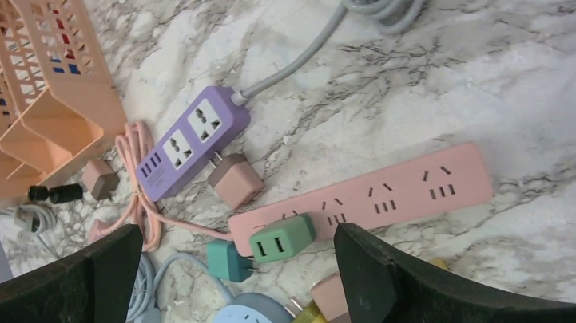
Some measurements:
Scanning this photo from top to bottom, which do you reach first, the pink power strip @ (437,184) or the green plug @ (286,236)? Format: JSON Answer: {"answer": "the pink power strip"}
Which way would a fan aimed from the green plug at the pink power strip @ (437,184) push the air, right or left as seen by the camera? Format: JSON Answer: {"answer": "right"}
Which side of the pink power strip @ (437,184), right or left from the camera's view, is nearer to the purple power strip @ (213,120) for a hand to reach in? Format: JSON Answer: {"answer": "left"}
